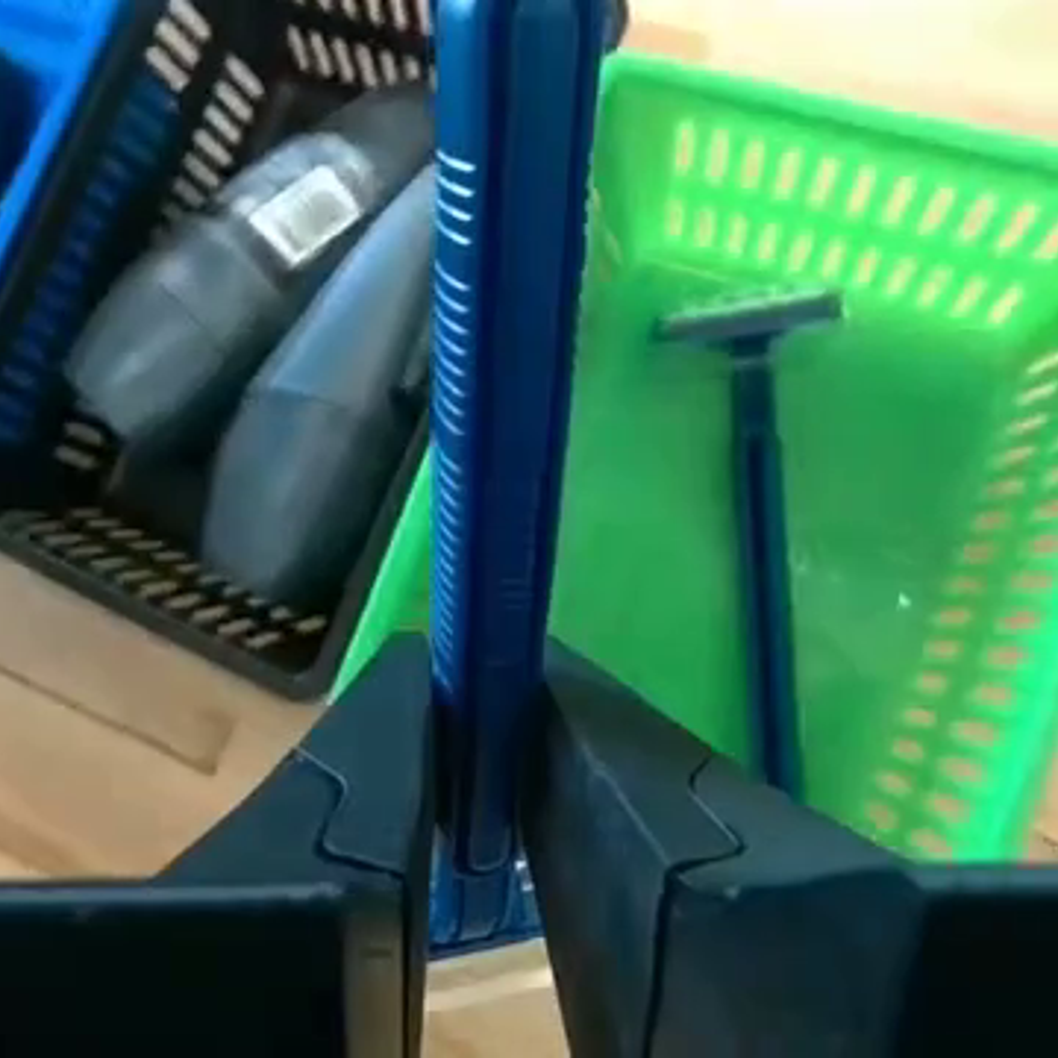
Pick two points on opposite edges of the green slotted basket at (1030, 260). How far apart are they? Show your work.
Actual span ≈ 12.3 cm
Opposite edges: (802, 728), (929, 121)
Span in the image = √((929 − 802)² + (728 − 121)²) = 620 px
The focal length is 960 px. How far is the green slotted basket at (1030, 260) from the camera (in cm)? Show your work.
Distance = focal length × actual span ÷ span in the image = 960 × 12.3 ÷ 620 = 19.0 cm
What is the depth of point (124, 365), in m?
0.217
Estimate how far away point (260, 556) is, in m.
0.204
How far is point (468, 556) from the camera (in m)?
0.082
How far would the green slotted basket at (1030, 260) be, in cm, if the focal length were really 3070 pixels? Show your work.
Distance = focal length × actual span ÷ span in the image = 3070 × 12.3 ÷ 620 = 60.9 cm
